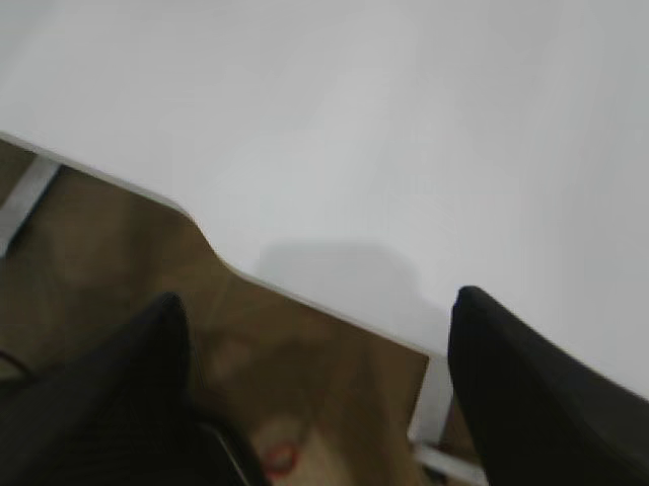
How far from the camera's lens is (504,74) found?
0.342 m

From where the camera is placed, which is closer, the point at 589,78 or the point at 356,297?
the point at 356,297

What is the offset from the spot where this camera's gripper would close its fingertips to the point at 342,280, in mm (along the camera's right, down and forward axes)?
(10, 8, 169)

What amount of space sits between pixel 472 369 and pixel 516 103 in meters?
0.270

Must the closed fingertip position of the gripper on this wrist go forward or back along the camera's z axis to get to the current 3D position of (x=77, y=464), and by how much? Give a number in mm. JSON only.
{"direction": "back", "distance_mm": 54}

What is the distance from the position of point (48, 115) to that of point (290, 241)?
0.178 m

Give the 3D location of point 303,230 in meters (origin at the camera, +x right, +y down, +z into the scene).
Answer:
(-0.014, 0.003, 0.300)

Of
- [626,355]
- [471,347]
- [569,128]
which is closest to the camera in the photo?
[471,347]

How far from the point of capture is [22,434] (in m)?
0.065

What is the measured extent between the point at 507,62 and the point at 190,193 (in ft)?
0.760

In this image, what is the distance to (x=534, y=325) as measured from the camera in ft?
0.931

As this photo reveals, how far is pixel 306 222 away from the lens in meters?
0.302

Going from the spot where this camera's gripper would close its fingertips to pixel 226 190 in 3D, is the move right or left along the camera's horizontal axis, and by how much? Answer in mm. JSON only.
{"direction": "left", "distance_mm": 61}

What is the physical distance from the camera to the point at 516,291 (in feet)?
0.952

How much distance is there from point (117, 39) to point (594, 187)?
1.081ft

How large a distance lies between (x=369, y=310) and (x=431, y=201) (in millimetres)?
79

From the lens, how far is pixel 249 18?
0.353 metres

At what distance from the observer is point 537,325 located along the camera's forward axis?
11.17 inches

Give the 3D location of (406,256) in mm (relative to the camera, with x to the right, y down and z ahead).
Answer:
(47, 19, 296)

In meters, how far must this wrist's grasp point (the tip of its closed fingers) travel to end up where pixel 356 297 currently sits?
0.168

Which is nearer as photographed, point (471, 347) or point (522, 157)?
point (471, 347)

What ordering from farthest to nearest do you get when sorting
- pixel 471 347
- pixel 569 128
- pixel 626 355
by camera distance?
pixel 569 128 → pixel 626 355 → pixel 471 347

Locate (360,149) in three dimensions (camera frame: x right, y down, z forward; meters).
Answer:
(0.022, -0.049, 0.320)

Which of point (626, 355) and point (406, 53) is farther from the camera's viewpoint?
point (406, 53)

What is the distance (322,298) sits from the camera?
0.286 meters

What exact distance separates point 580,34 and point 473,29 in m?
0.076

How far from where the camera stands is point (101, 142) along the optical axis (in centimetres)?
31.7
